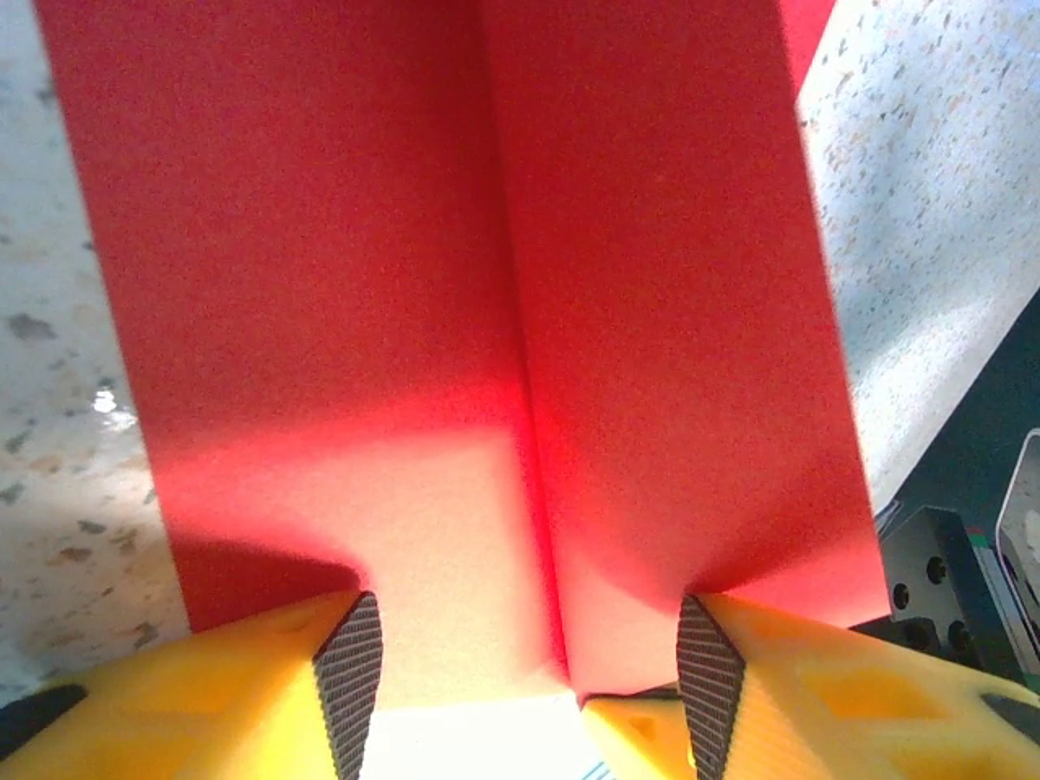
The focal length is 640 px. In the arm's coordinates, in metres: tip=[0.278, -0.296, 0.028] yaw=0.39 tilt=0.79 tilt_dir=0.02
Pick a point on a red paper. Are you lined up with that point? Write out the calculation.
Red paper: pixel (489, 293)
Spot straight below the gripper: (456, 548)
Gap right in the picture ≈ 0.011 m
Gap up in the picture ≈ 0.044 m
Picture right, in the arm's axes = (cos(yaw), sin(yaw)) = (cos(0.39), sin(0.39)) = (0.925, 0.380)
Picture up, in the arm's axes = (-sin(yaw), cos(yaw)) = (-0.380, 0.925)
Move = gap right · picture right + gap up · picture up = 0.011 · (0.925, 0.380) + 0.044 · (-0.380, 0.925) = (-0.007, 0.045) m
Target = tip + move = (0.278, -0.296) + (-0.007, 0.045) = (0.271, -0.251) m
Length of the move = √((-0.007)² + 0.045²) = 0.046 m
Lined up (within 0.02 m)? 0.046 ≥ 0.02, so no
